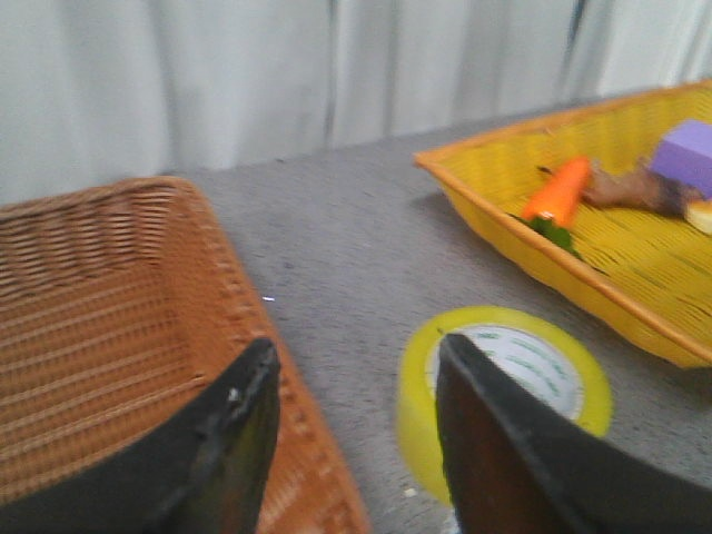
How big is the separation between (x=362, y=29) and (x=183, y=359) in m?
0.372

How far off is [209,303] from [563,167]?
353 mm

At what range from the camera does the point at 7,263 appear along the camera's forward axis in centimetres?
38.6

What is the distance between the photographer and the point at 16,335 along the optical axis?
36.0cm

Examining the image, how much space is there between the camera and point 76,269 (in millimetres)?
406

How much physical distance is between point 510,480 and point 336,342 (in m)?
0.319

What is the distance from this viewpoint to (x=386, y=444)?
320 millimetres

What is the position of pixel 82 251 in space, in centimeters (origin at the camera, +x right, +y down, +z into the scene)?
(-20.1, 0.5, 40.6)

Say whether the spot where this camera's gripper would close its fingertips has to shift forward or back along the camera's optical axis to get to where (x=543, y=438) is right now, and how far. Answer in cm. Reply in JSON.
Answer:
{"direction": "back", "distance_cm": 4.5}

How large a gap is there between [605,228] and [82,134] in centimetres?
47.7

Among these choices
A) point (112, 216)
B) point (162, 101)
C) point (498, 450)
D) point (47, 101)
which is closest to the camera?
point (498, 450)

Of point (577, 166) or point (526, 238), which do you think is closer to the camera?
point (526, 238)

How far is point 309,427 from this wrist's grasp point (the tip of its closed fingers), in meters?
0.144

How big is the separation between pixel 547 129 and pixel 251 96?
28.5 centimetres

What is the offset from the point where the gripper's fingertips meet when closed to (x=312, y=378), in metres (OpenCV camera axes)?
(-0.029, 0.054, 0.240)

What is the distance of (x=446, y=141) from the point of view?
0.650 meters

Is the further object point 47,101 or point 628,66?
point 628,66

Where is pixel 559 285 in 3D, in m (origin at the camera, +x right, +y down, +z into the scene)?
(0.143, 0.029, 0.389)

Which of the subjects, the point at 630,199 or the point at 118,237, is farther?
the point at 630,199

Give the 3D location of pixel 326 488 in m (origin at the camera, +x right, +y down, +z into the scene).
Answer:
(-0.012, 0.100, 0.227)

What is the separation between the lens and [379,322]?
40.1 cm

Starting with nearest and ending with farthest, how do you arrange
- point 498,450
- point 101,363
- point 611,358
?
1. point 498,450
2. point 101,363
3. point 611,358

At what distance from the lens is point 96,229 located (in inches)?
16.05

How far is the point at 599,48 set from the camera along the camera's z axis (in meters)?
0.742

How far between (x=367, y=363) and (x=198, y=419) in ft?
0.978

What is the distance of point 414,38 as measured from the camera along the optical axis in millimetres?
615

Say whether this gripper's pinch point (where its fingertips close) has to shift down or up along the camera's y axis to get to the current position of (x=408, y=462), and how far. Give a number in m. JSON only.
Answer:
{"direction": "down", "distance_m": 0.088}
